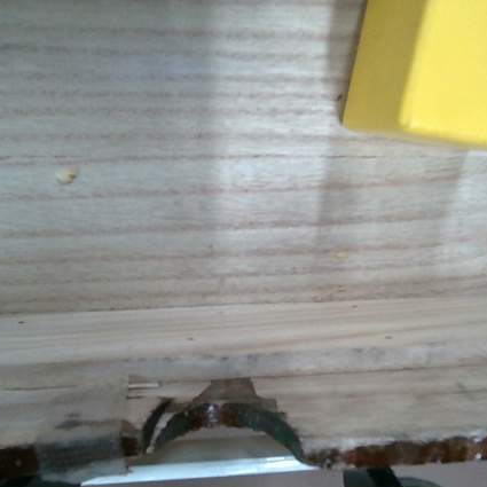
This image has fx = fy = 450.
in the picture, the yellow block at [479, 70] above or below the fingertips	above
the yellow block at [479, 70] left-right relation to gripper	right
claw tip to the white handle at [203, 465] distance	4 centimeters
